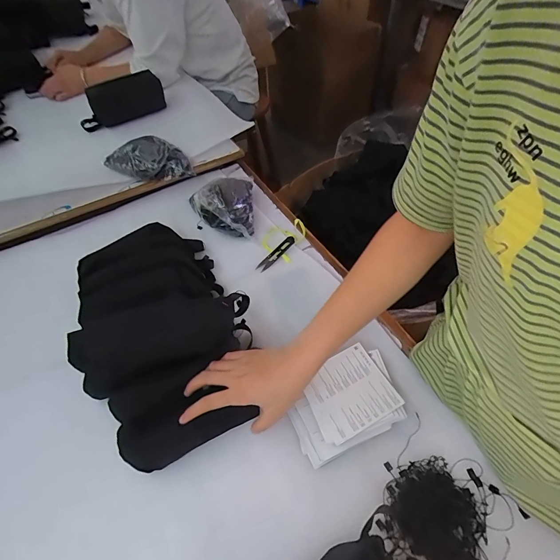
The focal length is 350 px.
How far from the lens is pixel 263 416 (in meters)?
0.431

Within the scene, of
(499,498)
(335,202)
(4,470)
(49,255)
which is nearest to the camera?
(499,498)

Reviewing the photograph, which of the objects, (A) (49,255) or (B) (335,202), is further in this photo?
(B) (335,202)

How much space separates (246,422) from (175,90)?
96.7 centimetres

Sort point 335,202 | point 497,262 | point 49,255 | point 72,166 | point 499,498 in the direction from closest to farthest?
point 497,262 < point 499,498 < point 49,255 < point 72,166 < point 335,202

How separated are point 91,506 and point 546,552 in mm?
619

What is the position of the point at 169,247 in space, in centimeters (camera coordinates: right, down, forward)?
(-18.5, -5.4, 58.2)

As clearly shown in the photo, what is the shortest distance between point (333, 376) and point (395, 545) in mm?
193

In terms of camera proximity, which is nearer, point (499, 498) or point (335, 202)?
point (499, 498)

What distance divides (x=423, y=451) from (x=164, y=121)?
39.69 inches

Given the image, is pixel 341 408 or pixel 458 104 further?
pixel 341 408

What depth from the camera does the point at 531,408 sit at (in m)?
0.285

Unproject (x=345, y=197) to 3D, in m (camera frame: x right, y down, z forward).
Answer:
(0.217, -0.272, 1.153)

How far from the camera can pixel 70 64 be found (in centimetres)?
103.6

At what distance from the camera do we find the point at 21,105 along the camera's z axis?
100.1 cm

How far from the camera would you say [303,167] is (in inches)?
88.36

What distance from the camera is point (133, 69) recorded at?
956mm

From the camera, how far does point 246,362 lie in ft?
1.433

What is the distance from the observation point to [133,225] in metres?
0.776

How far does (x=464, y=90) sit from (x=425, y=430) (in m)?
0.398

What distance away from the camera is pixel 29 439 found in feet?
1.785

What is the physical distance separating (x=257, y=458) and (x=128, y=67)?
1039 mm

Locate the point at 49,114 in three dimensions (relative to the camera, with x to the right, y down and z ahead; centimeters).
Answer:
(-63.8, -45.6, 96.2)
